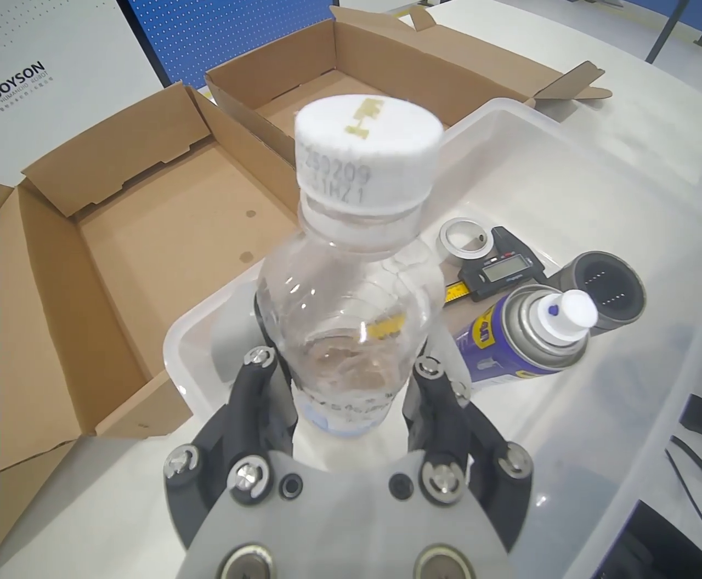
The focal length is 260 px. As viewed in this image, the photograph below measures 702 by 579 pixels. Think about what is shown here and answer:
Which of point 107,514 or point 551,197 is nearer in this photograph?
point 107,514

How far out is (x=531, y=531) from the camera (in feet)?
0.517

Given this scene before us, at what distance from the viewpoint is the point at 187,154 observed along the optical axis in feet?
1.100

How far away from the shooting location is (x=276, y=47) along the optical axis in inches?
13.35

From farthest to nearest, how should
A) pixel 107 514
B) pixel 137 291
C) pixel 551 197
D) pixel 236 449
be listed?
pixel 137 291 > pixel 551 197 > pixel 107 514 > pixel 236 449

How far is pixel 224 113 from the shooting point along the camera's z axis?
26.7 cm

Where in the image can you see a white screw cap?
[369, 157]

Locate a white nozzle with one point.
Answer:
(570, 316)

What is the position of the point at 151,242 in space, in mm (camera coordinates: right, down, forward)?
(-209, -62, 277)

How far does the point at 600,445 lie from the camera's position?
17.6 centimetres

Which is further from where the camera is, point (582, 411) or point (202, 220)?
point (202, 220)

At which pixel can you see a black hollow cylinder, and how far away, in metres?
[604,290], 0.169 metres

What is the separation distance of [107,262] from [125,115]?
167 mm

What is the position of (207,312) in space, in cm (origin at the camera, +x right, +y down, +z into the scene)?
(-6.9, 0.7, 13.0)

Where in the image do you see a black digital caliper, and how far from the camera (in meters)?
(500, 270), 0.223 meters

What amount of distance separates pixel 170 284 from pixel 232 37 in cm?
240.9

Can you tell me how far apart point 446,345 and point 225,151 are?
368 millimetres

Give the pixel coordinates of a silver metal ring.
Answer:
(465, 238)

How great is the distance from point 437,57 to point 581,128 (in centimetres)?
21.9

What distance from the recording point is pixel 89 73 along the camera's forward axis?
4.487 ft

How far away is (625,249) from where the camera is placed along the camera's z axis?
19.8 cm

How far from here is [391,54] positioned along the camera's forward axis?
329mm
